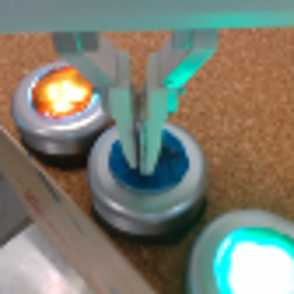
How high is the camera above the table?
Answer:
210 mm.
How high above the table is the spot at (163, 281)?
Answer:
0 mm.
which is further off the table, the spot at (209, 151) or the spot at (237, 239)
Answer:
The spot at (237, 239).
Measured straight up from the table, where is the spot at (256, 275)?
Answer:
40 mm.
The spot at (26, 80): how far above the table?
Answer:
39 mm.
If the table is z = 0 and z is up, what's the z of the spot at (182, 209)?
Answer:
32 mm.
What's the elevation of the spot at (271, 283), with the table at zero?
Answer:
40 mm.
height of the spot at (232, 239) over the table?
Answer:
40 mm.
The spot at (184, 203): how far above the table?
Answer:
34 mm.
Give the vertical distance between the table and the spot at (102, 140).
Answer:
39 mm.
